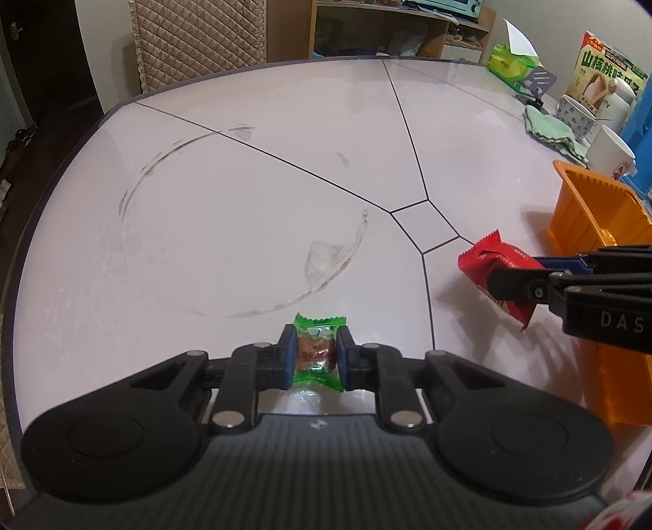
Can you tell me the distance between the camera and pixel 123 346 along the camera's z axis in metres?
0.164

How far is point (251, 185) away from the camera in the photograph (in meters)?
0.251

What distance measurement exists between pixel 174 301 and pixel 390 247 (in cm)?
15.9

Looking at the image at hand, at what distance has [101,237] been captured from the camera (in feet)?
0.690

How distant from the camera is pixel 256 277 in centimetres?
20.2

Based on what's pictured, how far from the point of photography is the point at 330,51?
1089mm

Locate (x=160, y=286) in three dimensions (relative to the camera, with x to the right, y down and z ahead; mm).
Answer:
(-110, 20, 192)

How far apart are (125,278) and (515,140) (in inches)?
19.95

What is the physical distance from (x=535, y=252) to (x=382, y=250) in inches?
6.35

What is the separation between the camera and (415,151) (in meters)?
0.301

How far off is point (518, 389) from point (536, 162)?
40.8cm

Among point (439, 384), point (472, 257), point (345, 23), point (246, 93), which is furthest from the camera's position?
point (345, 23)

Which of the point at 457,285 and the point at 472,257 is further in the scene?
the point at 457,285

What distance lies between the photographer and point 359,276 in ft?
0.684

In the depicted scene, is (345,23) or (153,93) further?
(345,23)

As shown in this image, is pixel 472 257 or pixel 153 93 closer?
pixel 472 257

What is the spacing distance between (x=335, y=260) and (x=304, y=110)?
21.4 cm

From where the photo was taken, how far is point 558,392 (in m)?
0.162

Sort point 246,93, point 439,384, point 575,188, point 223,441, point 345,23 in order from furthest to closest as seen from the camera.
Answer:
point 345,23
point 246,93
point 575,188
point 439,384
point 223,441

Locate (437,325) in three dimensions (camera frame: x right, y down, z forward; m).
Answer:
(0.080, 0.046, 0.191)

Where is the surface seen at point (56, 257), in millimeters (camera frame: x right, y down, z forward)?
(-231, 0, 195)

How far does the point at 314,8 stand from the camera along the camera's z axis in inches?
26.50

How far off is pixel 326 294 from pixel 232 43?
0.987 m
